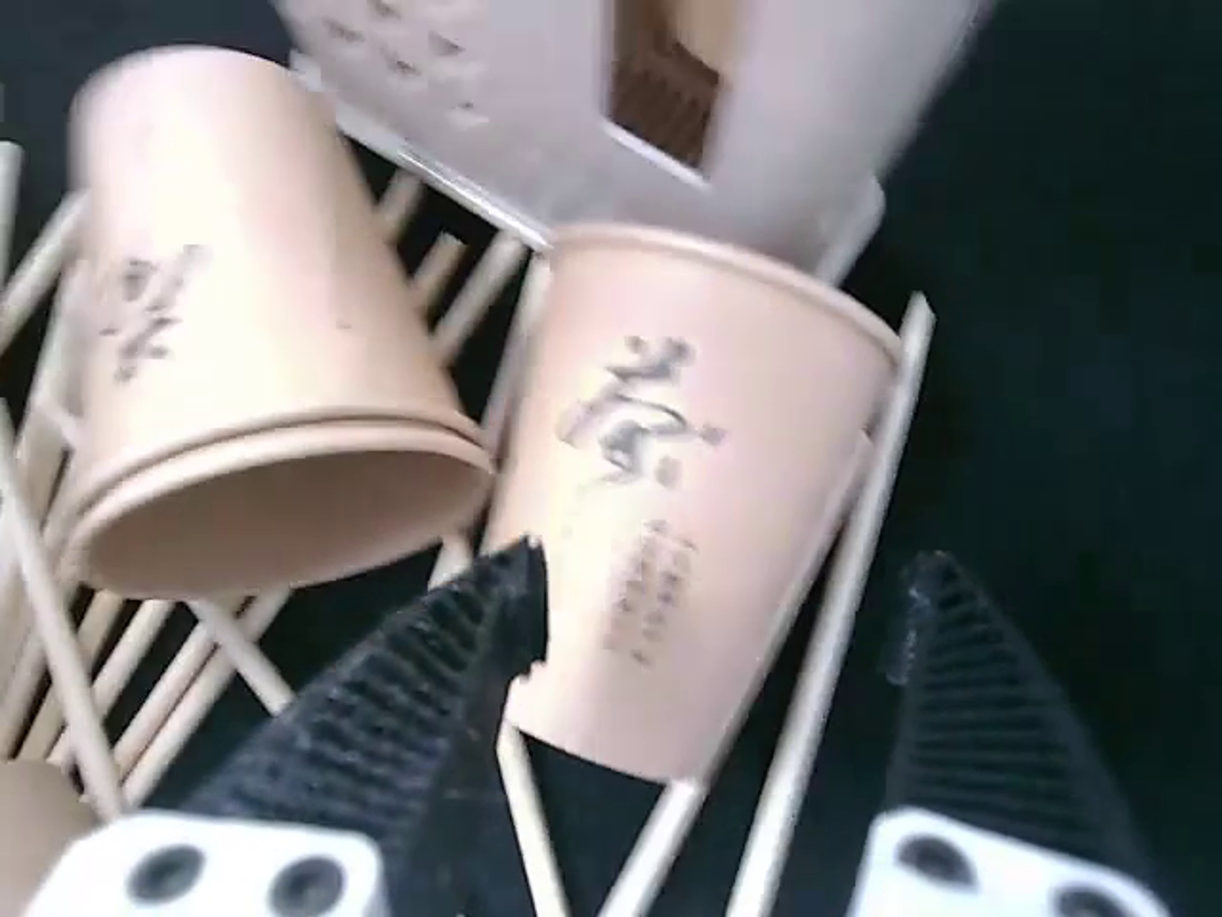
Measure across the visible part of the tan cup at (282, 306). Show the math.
Actual size ≈ 10.8 cm
Edges: (278, 585), (286, 71)
Size in pixels = √((286 - 278)² + (585 - 71)²) = 514 px
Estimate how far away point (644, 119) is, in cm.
16.3
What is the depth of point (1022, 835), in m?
0.078
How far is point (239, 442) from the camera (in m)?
0.136
